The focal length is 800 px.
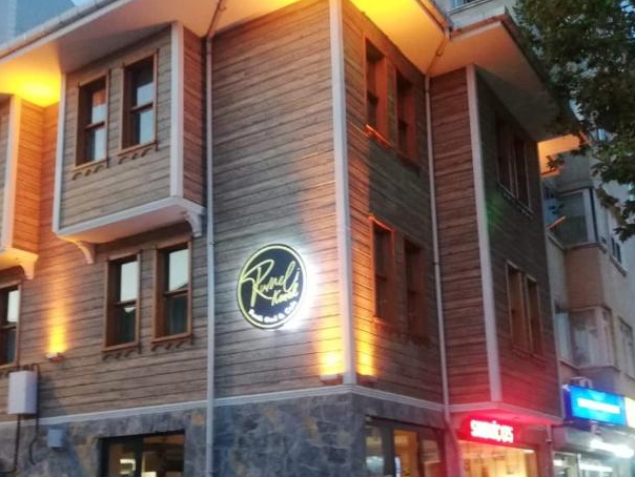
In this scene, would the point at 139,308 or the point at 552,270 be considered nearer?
the point at 139,308

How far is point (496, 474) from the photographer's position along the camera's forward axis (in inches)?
580

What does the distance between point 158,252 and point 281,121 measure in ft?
9.80

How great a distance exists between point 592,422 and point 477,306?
19.7ft

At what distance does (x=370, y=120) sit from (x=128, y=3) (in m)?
4.26

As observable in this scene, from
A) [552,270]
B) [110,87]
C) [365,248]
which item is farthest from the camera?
[552,270]

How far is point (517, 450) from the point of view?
15.4 m

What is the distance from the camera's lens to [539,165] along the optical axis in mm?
18932

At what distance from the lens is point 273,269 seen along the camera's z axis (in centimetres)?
1193

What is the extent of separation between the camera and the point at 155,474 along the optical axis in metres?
12.5

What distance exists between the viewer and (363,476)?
34.8 feet

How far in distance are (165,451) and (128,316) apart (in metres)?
2.48

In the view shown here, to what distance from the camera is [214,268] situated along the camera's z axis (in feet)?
41.4

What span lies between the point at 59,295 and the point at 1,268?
68.6 inches

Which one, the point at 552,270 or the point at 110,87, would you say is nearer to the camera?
the point at 110,87

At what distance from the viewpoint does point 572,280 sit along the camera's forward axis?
68.2 feet

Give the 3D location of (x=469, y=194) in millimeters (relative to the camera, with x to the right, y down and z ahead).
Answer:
(2738, -774, 14684)

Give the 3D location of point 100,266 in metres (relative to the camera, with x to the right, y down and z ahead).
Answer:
(-3.81, 0.49, 14.02)

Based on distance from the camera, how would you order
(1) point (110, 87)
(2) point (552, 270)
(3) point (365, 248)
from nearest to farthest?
(3) point (365, 248)
(1) point (110, 87)
(2) point (552, 270)

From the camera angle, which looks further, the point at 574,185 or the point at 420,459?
the point at 574,185

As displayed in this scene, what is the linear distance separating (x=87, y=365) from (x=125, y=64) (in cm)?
523

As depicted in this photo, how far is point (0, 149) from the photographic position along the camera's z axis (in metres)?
15.7

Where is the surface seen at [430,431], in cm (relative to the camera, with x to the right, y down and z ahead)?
(185, 316, 1300)
